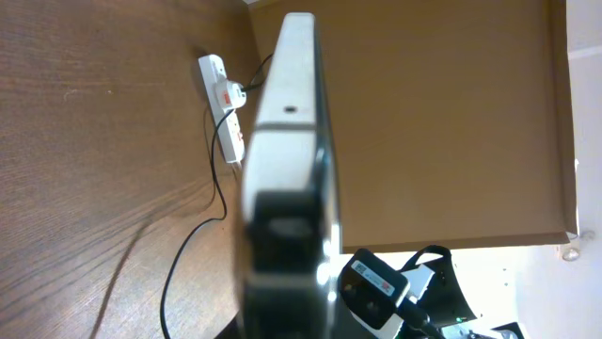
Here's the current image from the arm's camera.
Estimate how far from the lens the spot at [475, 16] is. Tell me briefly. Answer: It's about 76.3 centimetres away.
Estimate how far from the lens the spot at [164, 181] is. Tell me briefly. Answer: It's about 41.6 centimetres away.
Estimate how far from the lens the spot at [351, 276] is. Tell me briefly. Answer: It's about 21.4 centimetres away.
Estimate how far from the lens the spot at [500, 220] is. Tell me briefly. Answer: It's about 78.6 centimetres away.
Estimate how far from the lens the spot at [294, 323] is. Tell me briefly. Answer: It's about 5.7 centimetres away.
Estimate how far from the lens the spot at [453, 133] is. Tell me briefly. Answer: It's about 79.1 centimetres away.
